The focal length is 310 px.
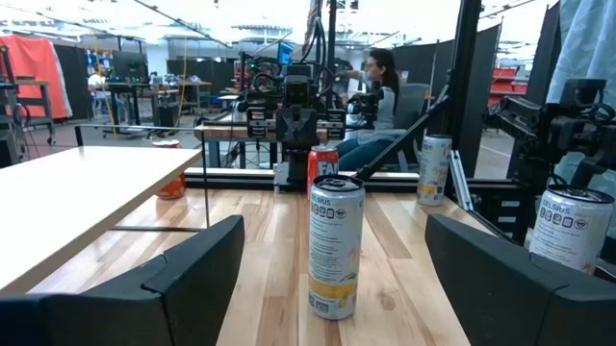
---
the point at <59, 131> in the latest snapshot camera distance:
4260 millimeters
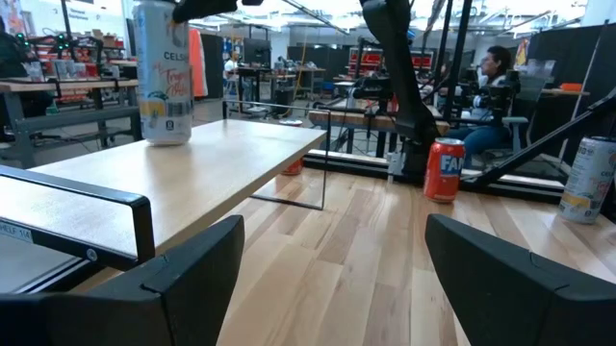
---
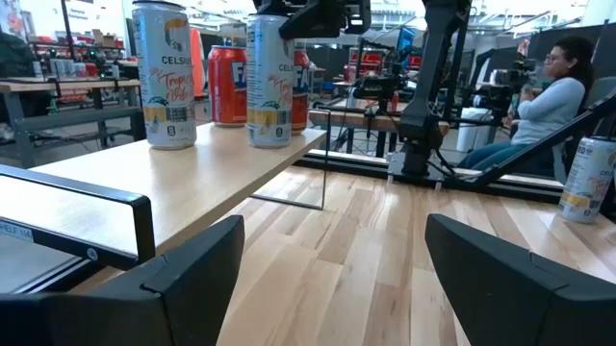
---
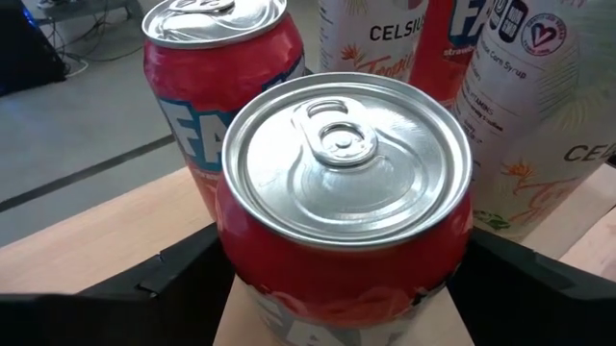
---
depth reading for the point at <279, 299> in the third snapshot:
351 millimeters
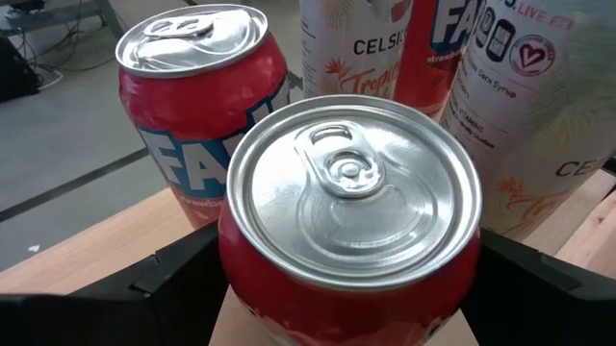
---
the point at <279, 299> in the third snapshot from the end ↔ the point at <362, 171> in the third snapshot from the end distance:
482 millimeters
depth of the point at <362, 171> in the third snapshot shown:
779 millimeters
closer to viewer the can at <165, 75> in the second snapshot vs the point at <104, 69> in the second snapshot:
The can at <165, 75> in the second snapshot
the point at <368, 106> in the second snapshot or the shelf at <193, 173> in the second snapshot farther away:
The point at <368, 106> in the second snapshot
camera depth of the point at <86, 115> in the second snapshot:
2890 millimeters
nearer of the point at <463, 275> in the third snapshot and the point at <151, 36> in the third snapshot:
The point at <463, 275> in the third snapshot
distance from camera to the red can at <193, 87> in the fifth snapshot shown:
101 millimeters
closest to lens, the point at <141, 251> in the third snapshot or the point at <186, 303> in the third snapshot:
The point at <186, 303> in the third snapshot
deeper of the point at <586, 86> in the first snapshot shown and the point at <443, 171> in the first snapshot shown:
The point at <443, 171> in the first snapshot shown
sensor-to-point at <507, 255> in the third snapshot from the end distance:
73 millimeters
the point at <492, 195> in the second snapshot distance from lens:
682 millimeters
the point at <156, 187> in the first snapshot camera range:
346 millimeters
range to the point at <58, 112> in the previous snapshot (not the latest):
1954 millimeters
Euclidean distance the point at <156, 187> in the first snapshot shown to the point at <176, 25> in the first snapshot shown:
4537 millimeters
